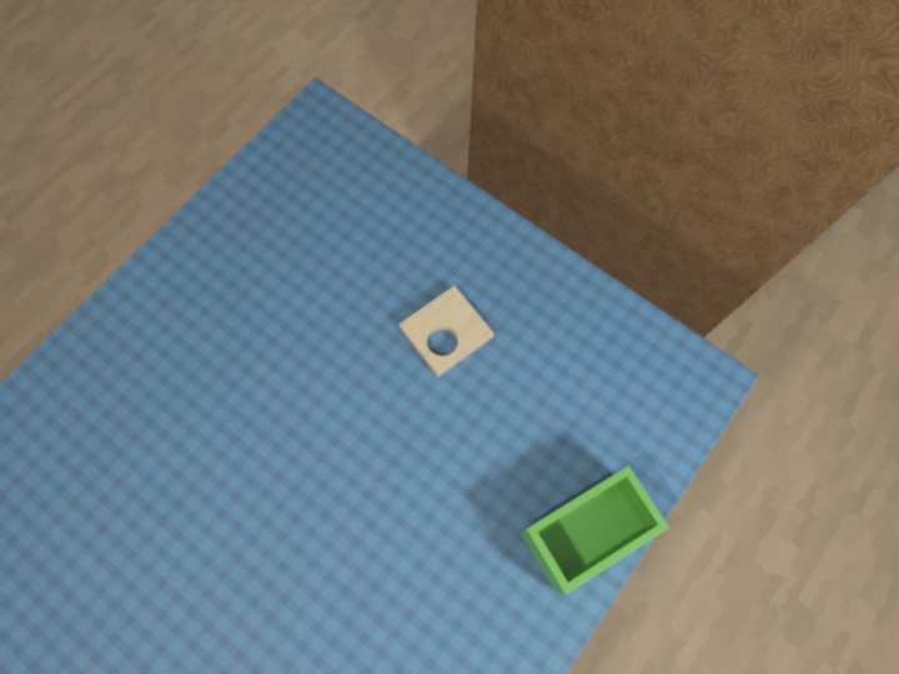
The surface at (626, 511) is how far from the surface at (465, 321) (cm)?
24.3 cm
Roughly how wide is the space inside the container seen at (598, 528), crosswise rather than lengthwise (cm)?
4.9 cm
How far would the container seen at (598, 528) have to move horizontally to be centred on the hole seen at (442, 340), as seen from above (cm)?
23.2 cm
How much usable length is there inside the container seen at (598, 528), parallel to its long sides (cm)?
9.5 cm
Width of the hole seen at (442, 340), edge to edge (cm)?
3.3 cm
